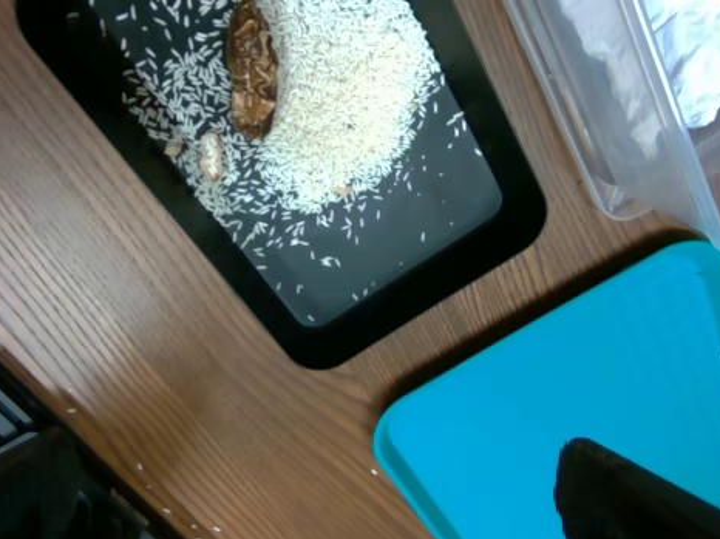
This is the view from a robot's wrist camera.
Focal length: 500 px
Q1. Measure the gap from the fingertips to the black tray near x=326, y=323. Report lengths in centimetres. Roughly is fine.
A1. 26cm.

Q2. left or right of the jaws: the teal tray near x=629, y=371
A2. Right.

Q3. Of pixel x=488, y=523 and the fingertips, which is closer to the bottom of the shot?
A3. Pixel x=488, y=523.

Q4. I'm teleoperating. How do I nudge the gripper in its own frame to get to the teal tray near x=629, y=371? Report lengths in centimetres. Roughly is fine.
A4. Right 25cm, down 18cm, forward 26cm.

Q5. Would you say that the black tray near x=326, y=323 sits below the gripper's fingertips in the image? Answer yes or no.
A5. No.

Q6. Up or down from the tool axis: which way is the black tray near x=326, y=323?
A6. Down.

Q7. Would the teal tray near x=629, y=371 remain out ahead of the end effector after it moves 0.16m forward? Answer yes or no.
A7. Yes.

